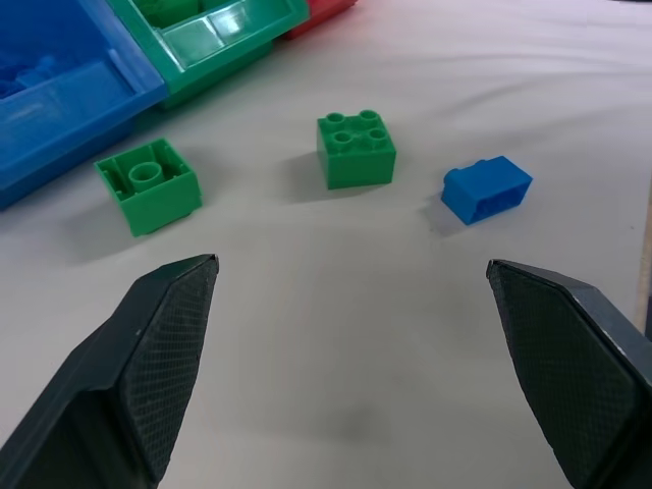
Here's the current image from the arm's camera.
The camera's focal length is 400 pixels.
Question: Is the point at (474, 205) nearer to the point the photo was taken from than the point at (557, 320)?
Answer: No.

Question: Is the point at (544, 272) nearer to the point the photo was taken from than the point at (300, 189)?
Answer: Yes.

Question: Is the point at (622, 401) nearer to the point the photo was taken from than the point at (275, 152)?
Answer: Yes.

Question: camera to the point at (574, 324) distance pls
Measure in millimetres. Tell me briefly.
Answer: Approximately 70 millimetres.

